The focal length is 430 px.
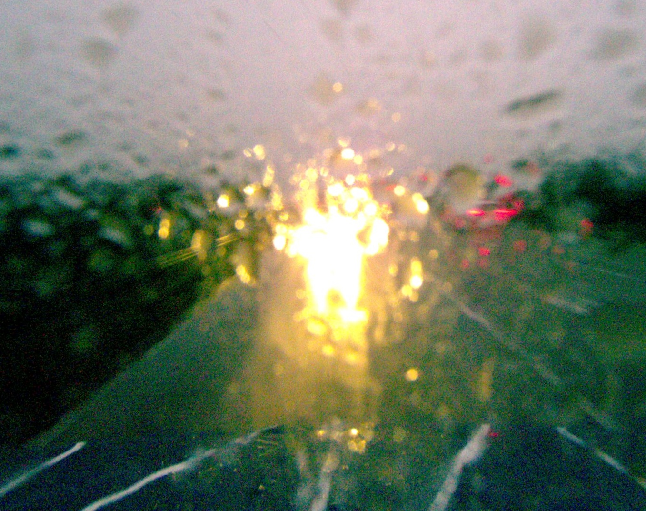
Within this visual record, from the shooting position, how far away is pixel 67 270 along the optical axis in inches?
375

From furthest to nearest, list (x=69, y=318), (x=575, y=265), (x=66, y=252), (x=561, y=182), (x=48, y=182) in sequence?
1. (x=561, y=182)
2. (x=48, y=182)
3. (x=575, y=265)
4. (x=66, y=252)
5. (x=69, y=318)

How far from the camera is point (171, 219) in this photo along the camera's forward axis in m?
17.4

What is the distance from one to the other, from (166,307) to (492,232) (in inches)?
548

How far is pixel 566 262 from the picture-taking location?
10.6 metres

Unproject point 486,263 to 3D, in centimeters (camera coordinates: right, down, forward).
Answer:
(413, 18, 1086)

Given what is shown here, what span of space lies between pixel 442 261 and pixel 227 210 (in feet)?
63.9

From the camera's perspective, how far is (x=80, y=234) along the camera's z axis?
10.4m

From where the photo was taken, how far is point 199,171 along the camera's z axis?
85.3 ft

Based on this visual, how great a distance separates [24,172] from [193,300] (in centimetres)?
4780

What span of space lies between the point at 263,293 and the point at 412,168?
6041 millimetres

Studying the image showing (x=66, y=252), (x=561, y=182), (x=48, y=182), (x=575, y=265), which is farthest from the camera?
(x=561, y=182)

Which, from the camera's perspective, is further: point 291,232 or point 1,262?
point 291,232

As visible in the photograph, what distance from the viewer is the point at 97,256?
11.1 m

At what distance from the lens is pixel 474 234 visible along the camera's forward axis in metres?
19.1

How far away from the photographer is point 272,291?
8551mm

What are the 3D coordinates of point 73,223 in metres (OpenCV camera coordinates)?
(-5.36, -0.73, 9.52)

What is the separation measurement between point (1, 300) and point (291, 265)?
247 inches

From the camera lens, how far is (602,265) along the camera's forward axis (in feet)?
32.7

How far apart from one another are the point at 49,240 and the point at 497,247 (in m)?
12.6

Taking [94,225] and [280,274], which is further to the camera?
[94,225]

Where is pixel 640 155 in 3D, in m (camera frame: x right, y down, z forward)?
(48.50, -15.34, 62.97)

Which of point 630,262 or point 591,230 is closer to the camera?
point 630,262
